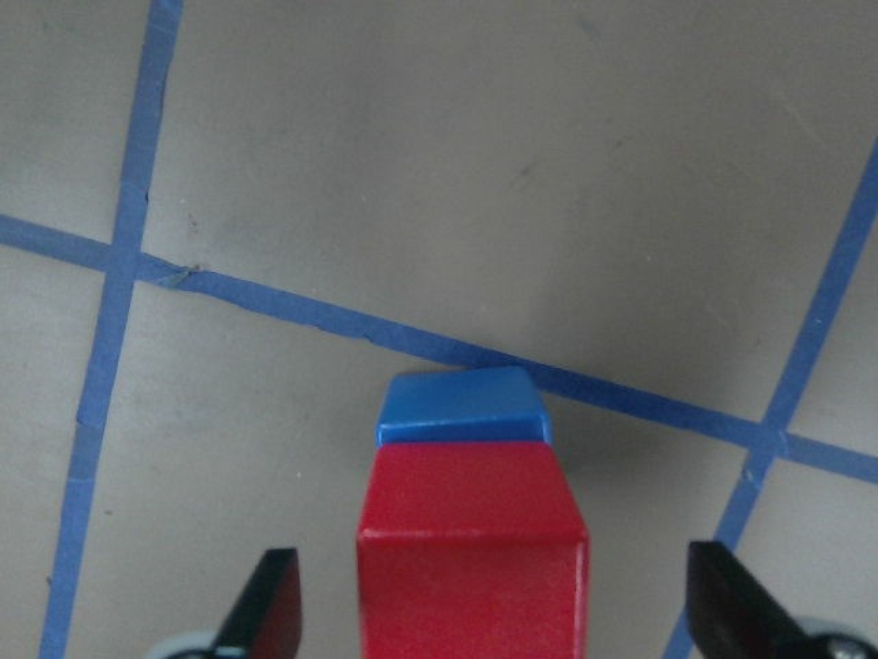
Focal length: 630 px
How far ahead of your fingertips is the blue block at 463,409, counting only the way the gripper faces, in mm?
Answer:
30
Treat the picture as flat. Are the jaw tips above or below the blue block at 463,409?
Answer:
below
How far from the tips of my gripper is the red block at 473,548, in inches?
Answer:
1.1
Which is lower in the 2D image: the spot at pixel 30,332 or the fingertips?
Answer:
the fingertips
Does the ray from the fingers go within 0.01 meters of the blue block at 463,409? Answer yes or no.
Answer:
no
